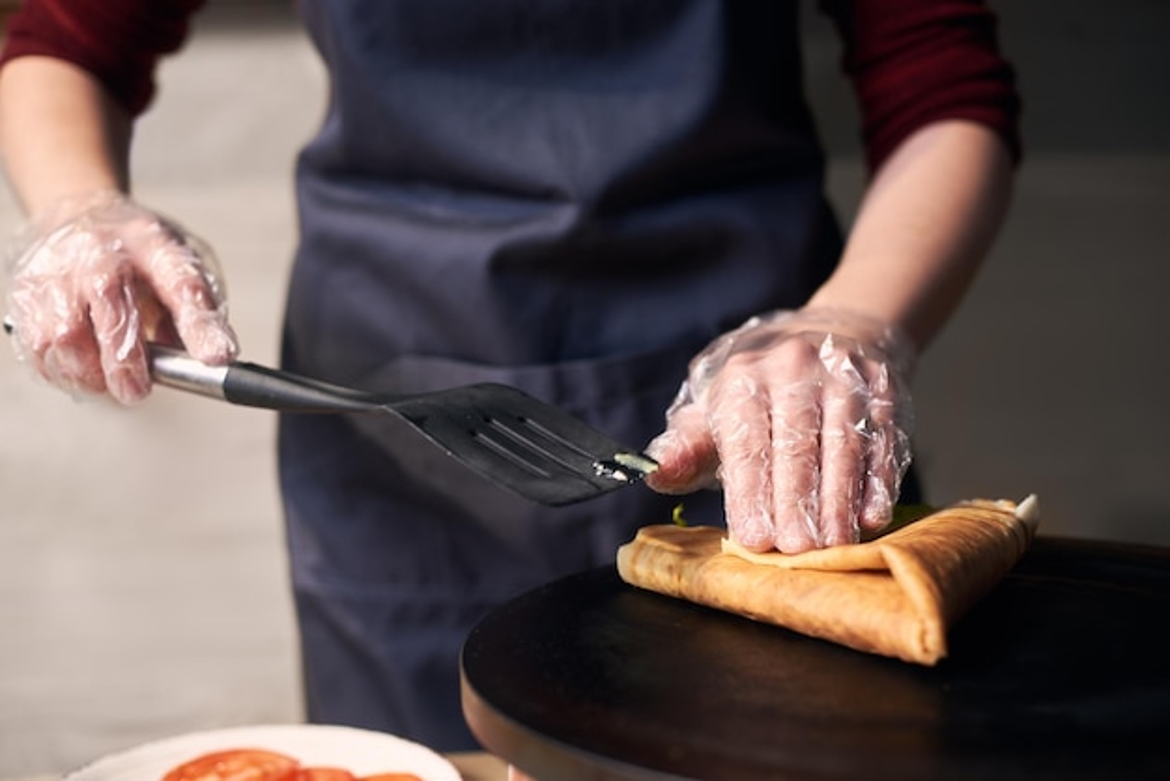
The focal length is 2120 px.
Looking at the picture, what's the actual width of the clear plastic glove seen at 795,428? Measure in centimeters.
The real width of the clear plastic glove seen at 795,428 is roughly 14.5 centimeters.
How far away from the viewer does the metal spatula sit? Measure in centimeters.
The camera sees the metal spatula at a depth of 104.0 centimeters.
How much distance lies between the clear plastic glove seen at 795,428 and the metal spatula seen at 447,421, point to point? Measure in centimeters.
The distance of the clear plastic glove seen at 795,428 from the metal spatula seen at 447,421 is about 17.8 centimeters.
